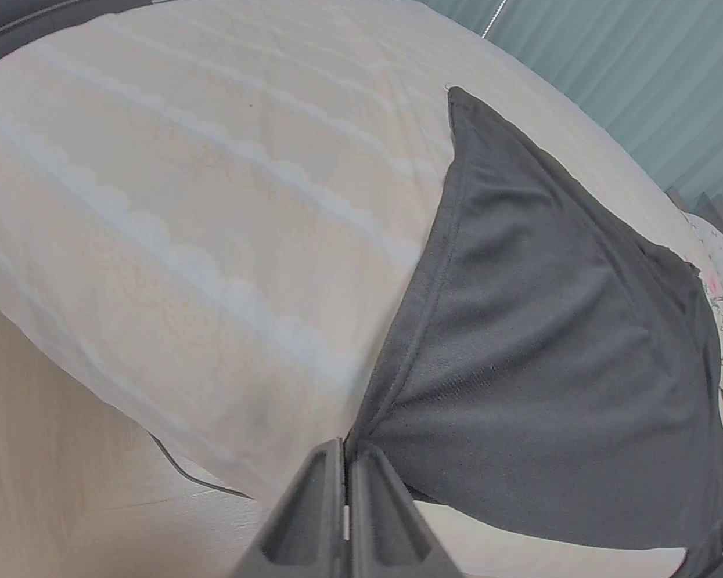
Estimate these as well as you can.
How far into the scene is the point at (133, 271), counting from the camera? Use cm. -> 11.0
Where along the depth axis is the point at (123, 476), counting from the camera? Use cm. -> 34.1
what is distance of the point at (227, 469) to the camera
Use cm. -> 12.3
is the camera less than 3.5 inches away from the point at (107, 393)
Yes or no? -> no
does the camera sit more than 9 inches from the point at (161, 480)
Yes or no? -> yes
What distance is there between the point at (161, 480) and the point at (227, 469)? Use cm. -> 40.5
